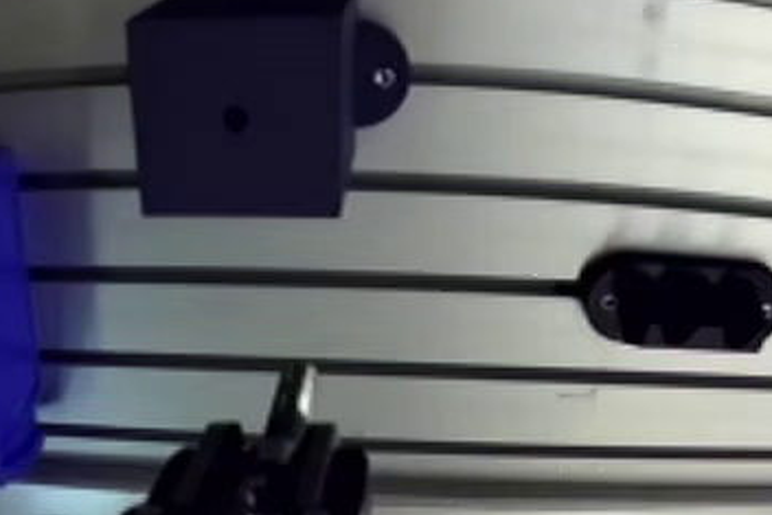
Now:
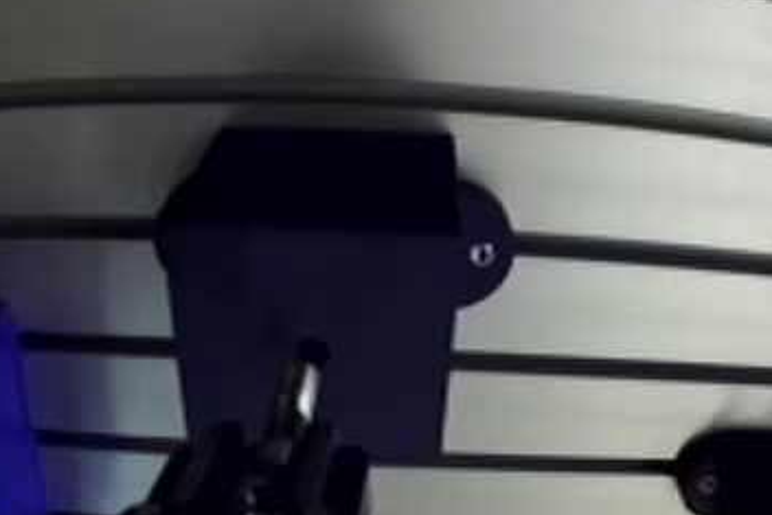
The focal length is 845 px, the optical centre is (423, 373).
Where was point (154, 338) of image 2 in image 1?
[125, 173]
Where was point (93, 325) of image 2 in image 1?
[79, 163]
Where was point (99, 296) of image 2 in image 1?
[85, 137]
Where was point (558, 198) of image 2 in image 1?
[446, 34]
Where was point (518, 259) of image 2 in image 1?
[414, 87]
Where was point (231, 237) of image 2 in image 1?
[175, 27]
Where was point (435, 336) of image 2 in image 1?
[326, 99]
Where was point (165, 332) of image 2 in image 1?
[132, 166]
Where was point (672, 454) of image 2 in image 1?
[573, 276]
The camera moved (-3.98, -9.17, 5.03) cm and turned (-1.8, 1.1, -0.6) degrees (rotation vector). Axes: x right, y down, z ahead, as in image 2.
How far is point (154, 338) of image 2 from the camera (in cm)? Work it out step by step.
In image 1: (125, 173)
Lens distortion: too large to triangulate
Depth ~ 30.9 cm
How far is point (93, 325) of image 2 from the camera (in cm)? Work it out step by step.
In image 1: (79, 163)
Lens distortion: too large to triangulate
Depth ~ 29.8 cm
